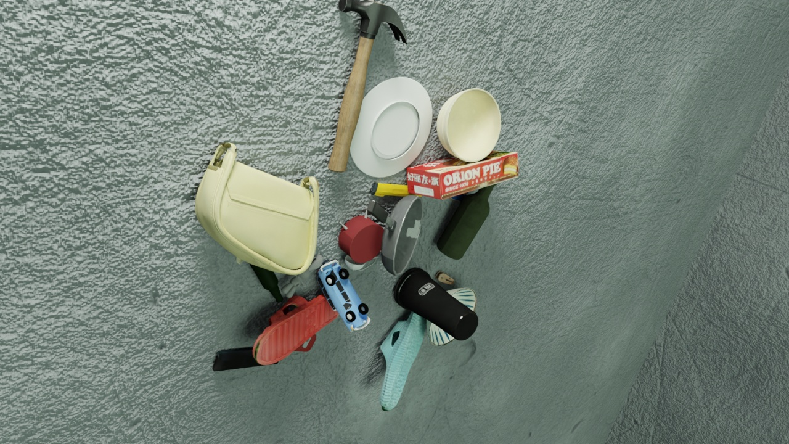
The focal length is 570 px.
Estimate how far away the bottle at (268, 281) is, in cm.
109.6
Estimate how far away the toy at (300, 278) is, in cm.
113.4
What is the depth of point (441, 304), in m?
1.27
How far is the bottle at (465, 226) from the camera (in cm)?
134.8
